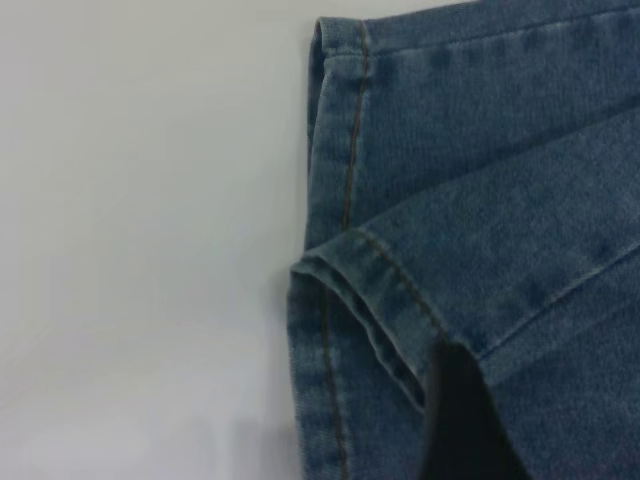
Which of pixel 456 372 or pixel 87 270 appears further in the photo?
pixel 87 270

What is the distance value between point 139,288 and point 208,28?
0.352 ft

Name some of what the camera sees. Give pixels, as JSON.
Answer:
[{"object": "cuff hem", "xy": [371, 291]}]

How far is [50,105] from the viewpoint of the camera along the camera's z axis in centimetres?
24.6

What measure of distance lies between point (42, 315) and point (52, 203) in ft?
0.140

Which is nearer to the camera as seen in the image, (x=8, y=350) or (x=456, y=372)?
(x=456, y=372)

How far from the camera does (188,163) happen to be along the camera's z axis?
234 mm

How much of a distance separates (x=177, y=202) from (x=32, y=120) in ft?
0.231

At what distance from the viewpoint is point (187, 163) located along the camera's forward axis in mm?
234

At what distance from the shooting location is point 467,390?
0.339 feet

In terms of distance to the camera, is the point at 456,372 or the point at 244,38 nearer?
the point at 456,372

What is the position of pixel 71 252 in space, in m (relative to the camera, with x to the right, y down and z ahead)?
(-0.095, 0.002, 0.229)

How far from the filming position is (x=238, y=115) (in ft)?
0.776

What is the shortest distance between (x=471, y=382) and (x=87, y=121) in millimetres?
194

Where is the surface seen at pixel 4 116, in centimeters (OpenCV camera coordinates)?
(-12.8, -5.2, 24.6)

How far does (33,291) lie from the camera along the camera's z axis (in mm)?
227

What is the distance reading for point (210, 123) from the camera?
0.777 ft

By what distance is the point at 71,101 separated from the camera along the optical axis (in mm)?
245
